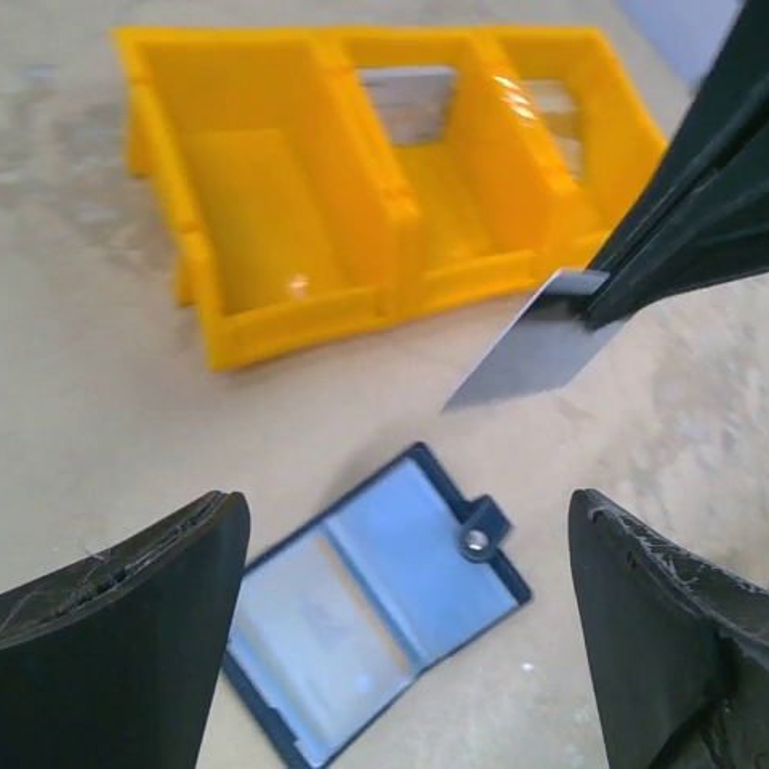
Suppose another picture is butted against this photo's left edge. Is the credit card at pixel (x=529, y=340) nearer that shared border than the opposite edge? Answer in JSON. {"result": "no"}
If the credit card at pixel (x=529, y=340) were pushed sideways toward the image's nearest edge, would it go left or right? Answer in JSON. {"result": "right"}
